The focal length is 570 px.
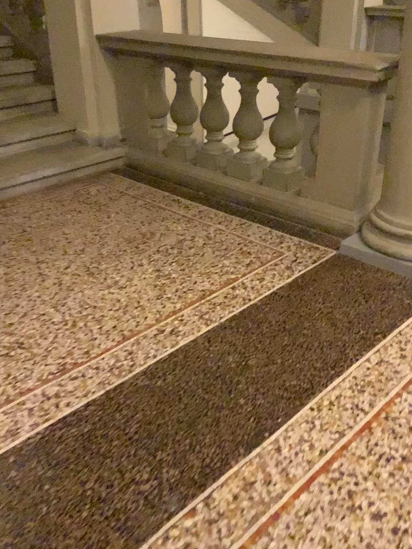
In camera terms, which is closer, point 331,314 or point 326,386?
point 326,386

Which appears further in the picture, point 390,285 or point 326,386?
point 390,285

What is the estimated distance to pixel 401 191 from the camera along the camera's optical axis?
8.33ft

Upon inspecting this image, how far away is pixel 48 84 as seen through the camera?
4.38 meters

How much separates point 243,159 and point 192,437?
203cm

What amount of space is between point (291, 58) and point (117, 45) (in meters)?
1.31

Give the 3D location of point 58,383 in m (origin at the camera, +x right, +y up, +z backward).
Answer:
(-0.51, -0.38, -1.97)

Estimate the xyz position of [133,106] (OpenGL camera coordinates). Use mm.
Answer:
(-474, 1105, -3741)

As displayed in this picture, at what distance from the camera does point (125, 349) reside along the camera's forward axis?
7.03 ft

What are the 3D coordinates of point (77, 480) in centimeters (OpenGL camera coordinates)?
(-36, -57, -160)

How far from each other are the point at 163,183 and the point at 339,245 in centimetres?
140

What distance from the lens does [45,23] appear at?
3904 mm

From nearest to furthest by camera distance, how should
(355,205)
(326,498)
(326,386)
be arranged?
1. (326,498)
2. (326,386)
3. (355,205)

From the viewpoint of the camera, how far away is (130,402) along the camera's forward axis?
1.88 meters

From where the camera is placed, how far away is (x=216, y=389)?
1.94 m

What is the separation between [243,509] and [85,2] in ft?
10.7

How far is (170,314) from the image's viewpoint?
2.35 meters

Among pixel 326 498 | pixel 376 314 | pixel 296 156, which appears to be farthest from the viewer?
pixel 296 156

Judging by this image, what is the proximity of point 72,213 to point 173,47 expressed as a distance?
113 centimetres

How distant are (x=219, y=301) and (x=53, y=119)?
2353mm

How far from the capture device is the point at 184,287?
8.31 feet

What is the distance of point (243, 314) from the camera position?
234 centimetres

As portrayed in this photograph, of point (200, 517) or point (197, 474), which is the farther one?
point (197, 474)
